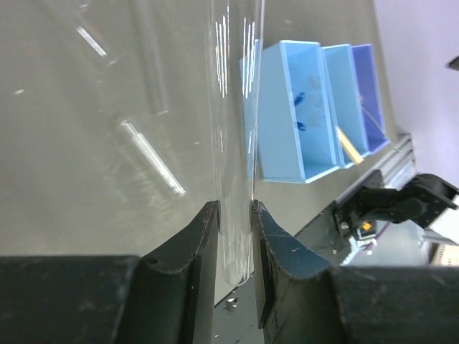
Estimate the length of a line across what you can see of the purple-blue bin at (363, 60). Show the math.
Physical span ~ 17.1 cm
Opposite edges: (360, 45), (379, 150)
Span in pixels = sqrt((379 - 360)**2 + (150 - 45)**2) = 107 px
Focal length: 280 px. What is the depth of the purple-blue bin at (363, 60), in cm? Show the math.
Depth = focal length * physical span / span in pixels = 280 * 17.1 / 107 = 44.7 cm
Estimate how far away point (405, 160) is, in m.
0.722
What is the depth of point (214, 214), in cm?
12.2
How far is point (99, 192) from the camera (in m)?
0.259
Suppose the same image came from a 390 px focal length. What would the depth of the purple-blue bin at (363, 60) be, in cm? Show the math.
Depth = focal length * physical span / span in pixels = 390 * 17.1 / 107 = 62.3 cm
